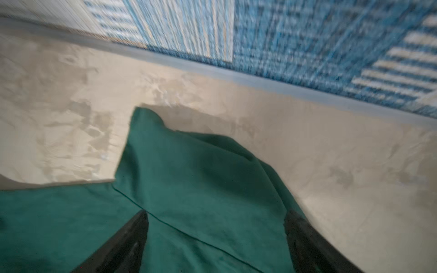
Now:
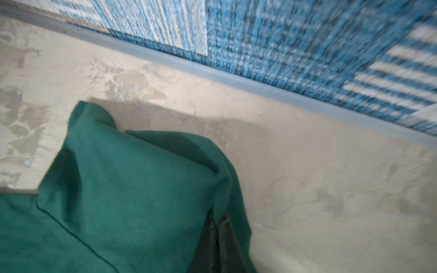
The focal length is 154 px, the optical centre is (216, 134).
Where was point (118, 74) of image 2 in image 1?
[162, 84]
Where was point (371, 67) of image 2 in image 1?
[374, 65]
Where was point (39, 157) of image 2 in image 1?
[111, 152]
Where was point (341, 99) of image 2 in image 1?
[351, 91]
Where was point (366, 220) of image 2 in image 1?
[372, 189]
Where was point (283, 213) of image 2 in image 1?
[303, 186]
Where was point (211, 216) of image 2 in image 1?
moved
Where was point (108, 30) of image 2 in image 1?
[147, 46]
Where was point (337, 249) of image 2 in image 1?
[347, 212]
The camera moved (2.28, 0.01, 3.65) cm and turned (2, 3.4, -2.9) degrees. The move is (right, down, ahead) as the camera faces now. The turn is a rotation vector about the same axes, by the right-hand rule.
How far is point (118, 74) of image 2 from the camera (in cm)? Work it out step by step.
Match in image 1: (162, 84)
Lens distortion: small
With the camera's turn undone = (162, 84) rotated by (-2, -3.4, 2.9) degrees = (155, 86)
Disparity in x = 155 − 118 = 37 px
Pixels from centre = 155 − 216 = -61 px
Depth = (focal length × move right − pixels from centre × move ahead) ÷ disparity = (154 × 2.28 − (-61) × 3.65) ÷ 37 = (351.12 − (-222.65)) ÷ 37 = 573.77 ÷ 37 = 15.5 cm
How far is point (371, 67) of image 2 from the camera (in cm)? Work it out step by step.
Match in image 1: (374, 65)
Lens distortion: small
With the camera's turn undone = (374, 65) rotated by (-2, -3.4, 2.9) degrees = (357, 82)
Disparity in y = 82 − 67 = 15 px
Pixels from centre = 82 − 134 = -52 px
Depth = (focal length × move down − pixels from centre × move ahead) ÷ disparity = (154 × 0.01 − (-52) × 3.65) ÷ 15 = (1.54 − (-189.8)) ÷ 15 = 191.34 ÷ 15 = 12.8 cm
